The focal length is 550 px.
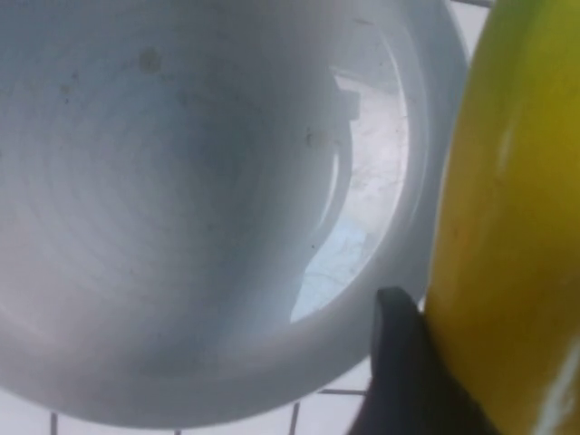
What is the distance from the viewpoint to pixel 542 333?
8.6 centimetres

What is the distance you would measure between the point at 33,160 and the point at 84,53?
0.038 metres

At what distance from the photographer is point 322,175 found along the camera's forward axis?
0.191 metres

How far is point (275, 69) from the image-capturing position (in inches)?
6.93

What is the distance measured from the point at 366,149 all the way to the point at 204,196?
5.8cm

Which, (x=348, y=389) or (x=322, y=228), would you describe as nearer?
(x=322, y=228)

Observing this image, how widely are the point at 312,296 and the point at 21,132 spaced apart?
0.114 m

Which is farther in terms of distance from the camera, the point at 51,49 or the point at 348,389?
the point at 348,389

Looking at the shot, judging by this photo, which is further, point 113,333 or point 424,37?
point 113,333

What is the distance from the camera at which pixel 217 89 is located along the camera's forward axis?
17.5 centimetres

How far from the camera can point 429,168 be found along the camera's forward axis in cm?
19.3

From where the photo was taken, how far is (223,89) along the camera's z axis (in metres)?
0.176

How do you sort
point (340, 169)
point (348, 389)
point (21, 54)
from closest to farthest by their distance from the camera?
point (21, 54) < point (340, 169) < point (348, 389)

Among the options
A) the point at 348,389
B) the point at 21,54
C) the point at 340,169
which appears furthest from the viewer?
the point at 348,389

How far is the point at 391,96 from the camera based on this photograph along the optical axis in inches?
7.27

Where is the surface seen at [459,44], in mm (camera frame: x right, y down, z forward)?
(51, -56, 167)

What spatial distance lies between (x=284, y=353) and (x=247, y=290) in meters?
0.031

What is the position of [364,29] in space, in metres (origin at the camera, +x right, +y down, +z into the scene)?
(0.024, -0.063, 0.175)

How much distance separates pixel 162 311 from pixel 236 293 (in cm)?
2.7

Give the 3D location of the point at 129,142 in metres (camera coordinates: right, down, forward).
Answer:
(-0.051, -0.028, 0.177)

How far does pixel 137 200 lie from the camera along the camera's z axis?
185mm

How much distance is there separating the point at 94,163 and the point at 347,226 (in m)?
0.089

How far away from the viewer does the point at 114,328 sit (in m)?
0.201
